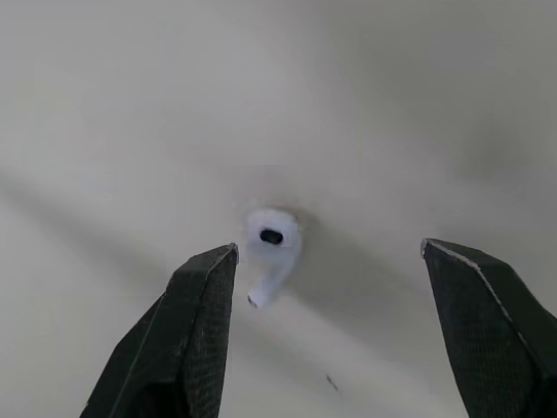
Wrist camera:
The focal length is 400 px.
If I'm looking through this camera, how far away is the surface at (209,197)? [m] 0.116 meters
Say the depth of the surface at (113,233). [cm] 12.6 centimeters
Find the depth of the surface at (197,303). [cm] 7.0 centimeters
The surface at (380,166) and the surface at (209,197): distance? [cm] 4.9 centimeters
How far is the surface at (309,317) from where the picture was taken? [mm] 125 millimeters
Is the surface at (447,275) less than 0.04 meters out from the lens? no
